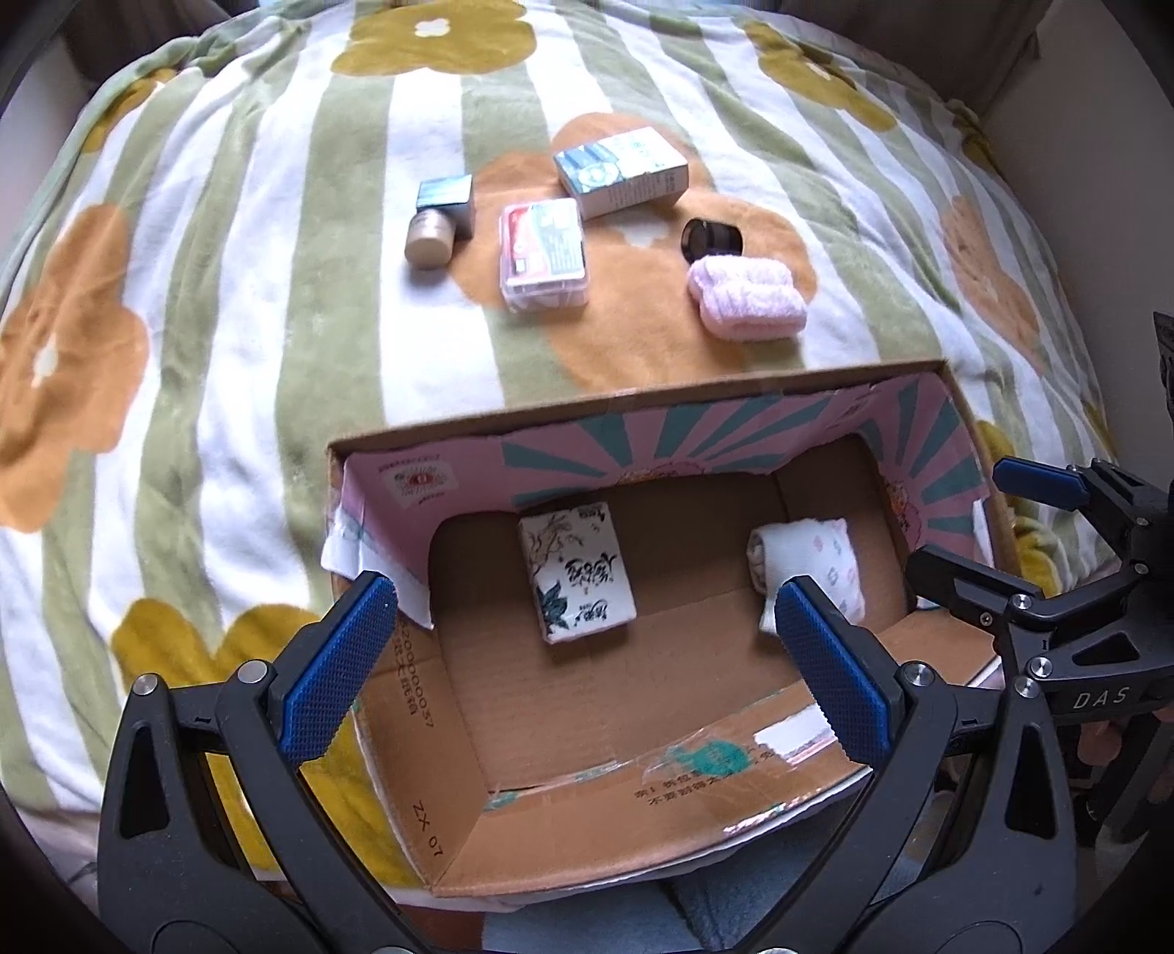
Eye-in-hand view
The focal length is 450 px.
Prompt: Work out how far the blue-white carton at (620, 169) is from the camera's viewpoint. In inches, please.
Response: Estimated at 11.3 inches.

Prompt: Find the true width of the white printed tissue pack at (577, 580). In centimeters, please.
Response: 5.0 centimeters or so.

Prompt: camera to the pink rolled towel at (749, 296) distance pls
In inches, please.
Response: Estimated at 10.7 inches.

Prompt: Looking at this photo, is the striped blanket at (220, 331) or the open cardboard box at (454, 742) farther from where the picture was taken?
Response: Probably the striped blanket.

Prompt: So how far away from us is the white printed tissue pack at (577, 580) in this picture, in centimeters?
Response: Around 22.5 centimeters.

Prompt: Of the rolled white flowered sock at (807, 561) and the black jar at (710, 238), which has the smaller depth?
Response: It looks like the rolled white flowered sock is nearer.

